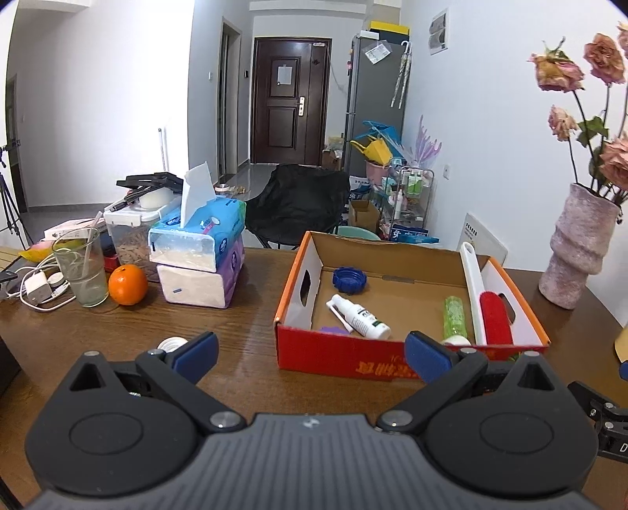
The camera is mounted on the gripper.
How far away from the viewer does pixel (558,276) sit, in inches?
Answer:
17
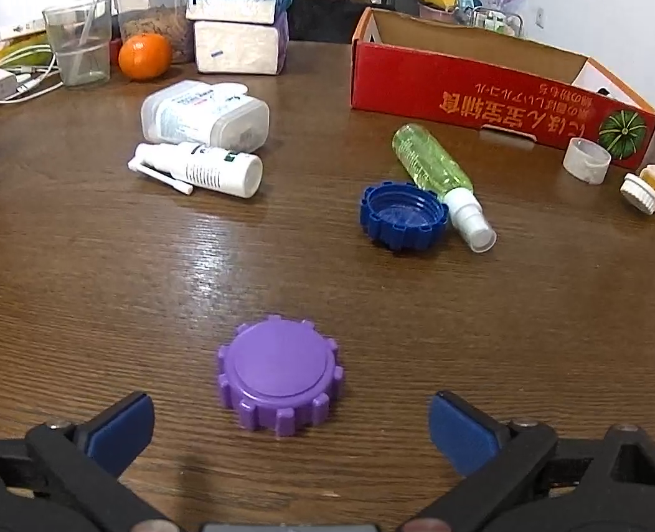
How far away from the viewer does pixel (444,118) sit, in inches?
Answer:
17
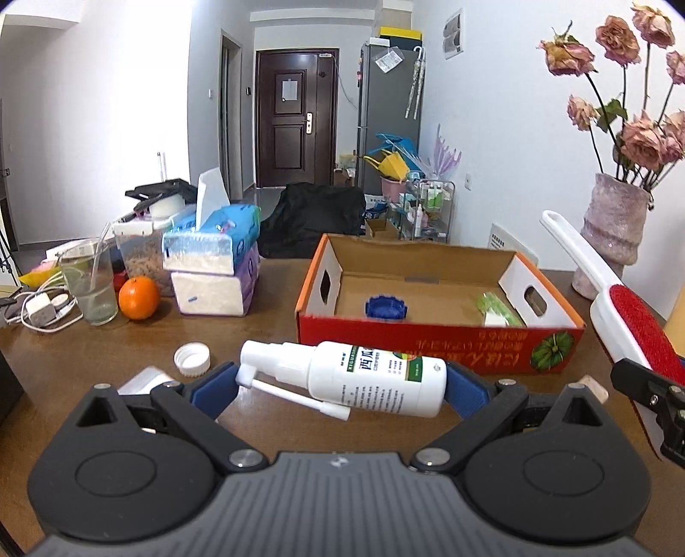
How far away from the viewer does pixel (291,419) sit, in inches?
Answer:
11
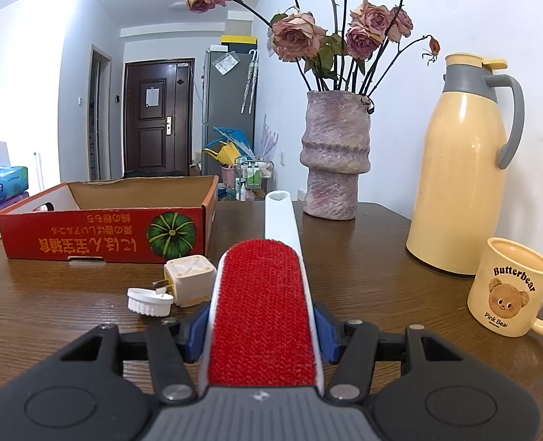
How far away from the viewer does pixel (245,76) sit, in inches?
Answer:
108
